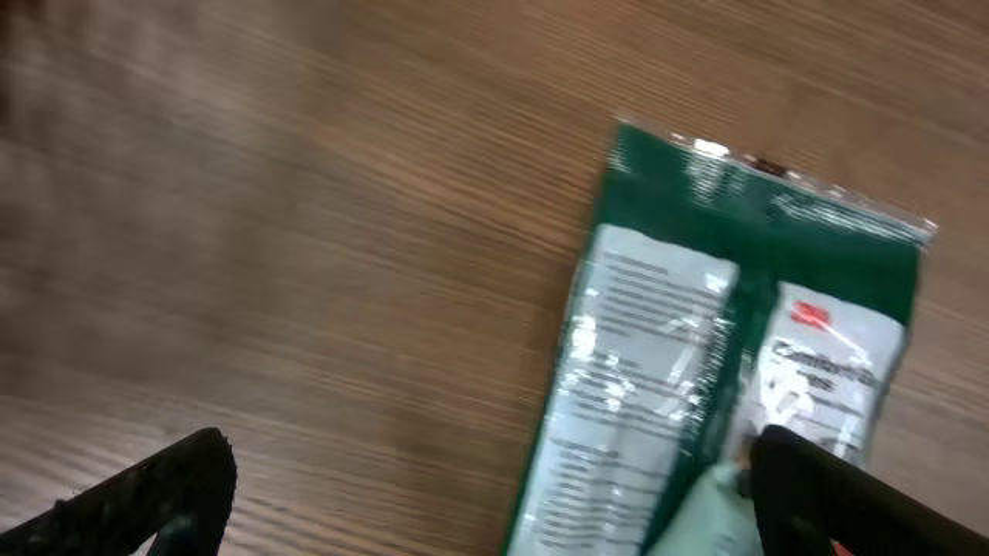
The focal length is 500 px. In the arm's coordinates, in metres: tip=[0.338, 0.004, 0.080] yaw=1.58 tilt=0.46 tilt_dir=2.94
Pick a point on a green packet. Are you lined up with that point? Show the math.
Green packet: at (736, 326)
Going straight down, the gripper lands at: (467, 370)
Offset right in the picture ≈ 0.098 m
Offset up in the picture ≈ 0.017 m
Picture right, in the arm's axes = (cos(yaw), sin(yaw)) = (cos(1.58), sin(1.58)) = (-0.009, 1.000)
Picture up, in the arm's axes = (-sin(yaw), cos(yaw)) = (-1.000, -0.009)
Move = offset right · picture right + offset up · picture up = 0.098 · (-0.009, 1.000) + 0.017 · (-1.000, -0.009) = (-0.018, 0.098) m
Goal = tip + move = (0.338, 0.004) + (-0.018, 0.098) = (0.320, 0.102) m
Distance to move = √((-0.018)² + 0.098²) = 0.100 m
Lined up (within 0.02 m)? 0.100 ≥ 0.02, so no
